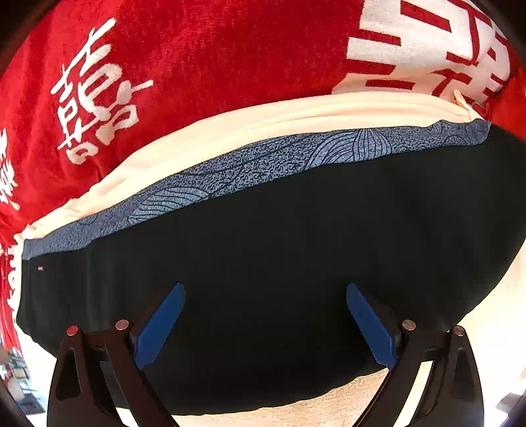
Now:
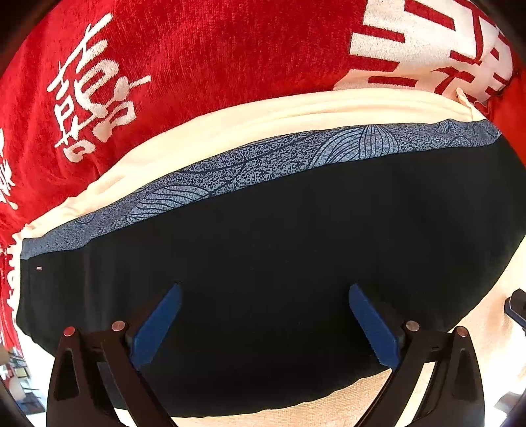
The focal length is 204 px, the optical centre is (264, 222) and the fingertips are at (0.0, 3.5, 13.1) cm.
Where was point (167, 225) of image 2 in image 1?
[168, 226]
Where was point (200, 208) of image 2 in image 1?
[200, 209]
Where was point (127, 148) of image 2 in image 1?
[129, 151]
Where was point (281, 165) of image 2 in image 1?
[278, 166]
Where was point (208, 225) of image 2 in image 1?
[205, 224]
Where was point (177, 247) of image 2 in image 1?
[176, 245]
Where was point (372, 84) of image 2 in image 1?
[370, 87]
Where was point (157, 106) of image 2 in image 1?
[159, 110]
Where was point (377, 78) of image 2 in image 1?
[374, 81]
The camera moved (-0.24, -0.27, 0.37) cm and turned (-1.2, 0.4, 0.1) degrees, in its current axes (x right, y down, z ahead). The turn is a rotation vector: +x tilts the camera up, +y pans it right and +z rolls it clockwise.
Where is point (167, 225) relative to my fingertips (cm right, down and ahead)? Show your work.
Same point in image 1: (168, 226)
Lens distortion: small
Without the rotation = (168, 226) rotated by (1.2, -0.4, -0.1) degrees = (166, 222)
Shift in y = 222 − 225 = -3 px, too small to triangulate
Estimated depth ≈ 15.9 cm
Right of the camera ≈ -8.2 cm
Down from the camera ≈ 0.2 cm
Offset = (right, down, depth) − fingertips = (-8.2, 0.2, 15.9) − (0.0, 3.5, 13.1) = (-8.2, -3.3, 2.8) cm
If I closed now, would that point be between the fingertips? no
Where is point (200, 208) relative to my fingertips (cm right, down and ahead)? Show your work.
Same point in image 1: (200, 209)
Lens distortion: small
Without the rotation = (200, 209) rotated by (1.2, -0.4, -0.1) degrees = (198, 205)
Shift in y = 205 − 208 = -3 px, too small to triangulate
Estimated depth ≈ 15.8 cm
Right of the camera ≈ -5.1 cm
Down from the camera ≈ -1.2 cm
Offset = (right, down, depth) − fingertips = (-5.1, -1.2, 15.8) − (0.0, 3.5, 13.1) = (-5.1, -4.7, 2.7) cm
If I closed now, would that point be between the fingertips? no
